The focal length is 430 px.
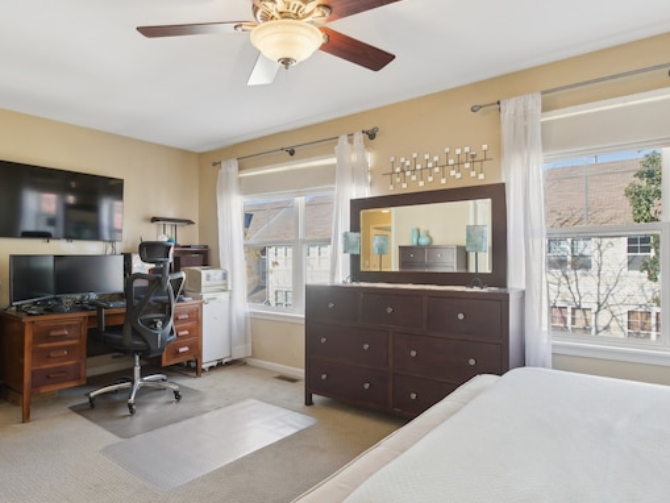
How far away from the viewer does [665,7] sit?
2.43 m

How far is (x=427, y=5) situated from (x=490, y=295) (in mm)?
1721

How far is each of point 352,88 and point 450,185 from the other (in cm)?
111

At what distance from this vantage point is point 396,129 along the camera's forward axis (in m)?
3.78

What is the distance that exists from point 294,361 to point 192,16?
3.30 metres

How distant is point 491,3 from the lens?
2.36 m

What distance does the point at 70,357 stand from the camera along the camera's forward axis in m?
3.45

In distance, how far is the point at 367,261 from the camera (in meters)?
3.82

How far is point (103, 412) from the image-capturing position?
11.1 feet

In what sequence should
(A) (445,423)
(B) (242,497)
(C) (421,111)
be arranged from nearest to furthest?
(A) (445,423)
(B) (242,497)
(C) (421,111)

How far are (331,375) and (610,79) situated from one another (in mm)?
2819

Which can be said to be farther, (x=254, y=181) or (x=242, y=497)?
(x=254, y=181)

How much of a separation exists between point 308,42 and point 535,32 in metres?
1.57

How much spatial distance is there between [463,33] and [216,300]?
3450 mm

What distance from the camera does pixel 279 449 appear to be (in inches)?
109

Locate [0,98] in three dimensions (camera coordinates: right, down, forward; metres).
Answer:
(-2.83, -1.30, 3.54)

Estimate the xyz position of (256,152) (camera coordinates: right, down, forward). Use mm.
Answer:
(-897, -1121, 4842)

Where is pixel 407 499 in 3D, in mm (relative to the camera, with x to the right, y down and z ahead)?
(158, 547, 947)

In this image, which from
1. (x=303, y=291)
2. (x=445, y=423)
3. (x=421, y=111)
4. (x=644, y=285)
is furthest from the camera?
(x=303, y=291)

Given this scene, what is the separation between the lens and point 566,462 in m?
1.14

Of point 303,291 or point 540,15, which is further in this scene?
point 303,291

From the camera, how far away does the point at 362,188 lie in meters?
3.88

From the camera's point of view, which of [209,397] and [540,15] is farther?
[209,397]
